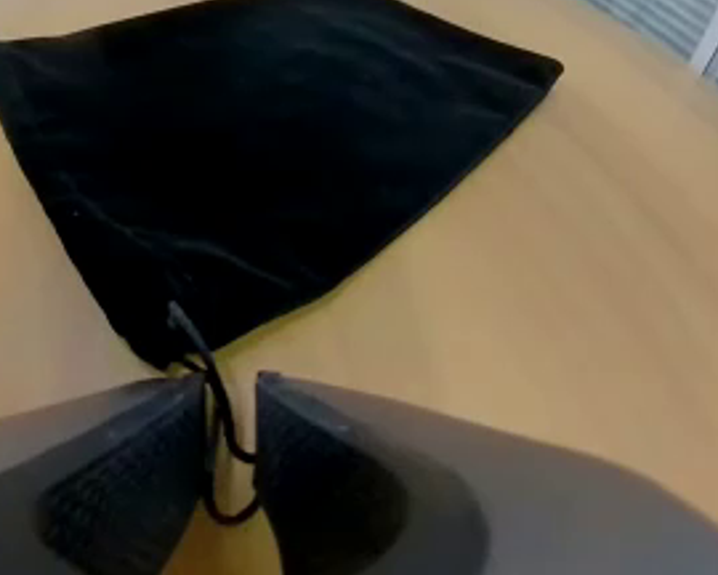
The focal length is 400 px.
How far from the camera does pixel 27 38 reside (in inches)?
7.01

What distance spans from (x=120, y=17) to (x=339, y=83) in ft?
0.606

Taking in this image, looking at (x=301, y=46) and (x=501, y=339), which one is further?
(x=301, y=46)

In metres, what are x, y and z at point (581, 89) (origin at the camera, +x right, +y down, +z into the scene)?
(0.190, -0.147, 0.300)

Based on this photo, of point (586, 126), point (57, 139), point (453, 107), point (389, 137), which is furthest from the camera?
point (586, 126)

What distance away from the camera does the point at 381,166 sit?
7.29 inches

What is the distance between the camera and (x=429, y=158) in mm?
197

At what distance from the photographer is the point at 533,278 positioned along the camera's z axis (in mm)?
171

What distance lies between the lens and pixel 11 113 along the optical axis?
0.466 ft

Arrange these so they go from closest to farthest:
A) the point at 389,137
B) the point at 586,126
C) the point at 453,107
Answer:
1. the point at 389,137
2. the point at 453,107
3. the point at 586,126

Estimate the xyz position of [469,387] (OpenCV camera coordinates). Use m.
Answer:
(0.036, 0.033, 0.138)

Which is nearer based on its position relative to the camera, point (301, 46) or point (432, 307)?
point (432, 307)

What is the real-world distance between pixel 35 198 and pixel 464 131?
0.219 meters

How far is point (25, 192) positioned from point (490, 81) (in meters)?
0.291

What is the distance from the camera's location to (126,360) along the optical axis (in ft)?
0.362

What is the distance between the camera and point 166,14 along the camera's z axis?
0.227 m

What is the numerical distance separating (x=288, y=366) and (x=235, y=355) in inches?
0.76

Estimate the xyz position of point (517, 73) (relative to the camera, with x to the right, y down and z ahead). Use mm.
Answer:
(127, -152, 279)

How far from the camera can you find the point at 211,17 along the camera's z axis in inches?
9.29

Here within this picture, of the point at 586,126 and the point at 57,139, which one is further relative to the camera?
the point at 586,126

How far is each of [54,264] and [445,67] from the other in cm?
26.8

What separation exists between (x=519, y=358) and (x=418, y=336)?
38mm

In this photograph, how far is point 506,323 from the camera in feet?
0.509
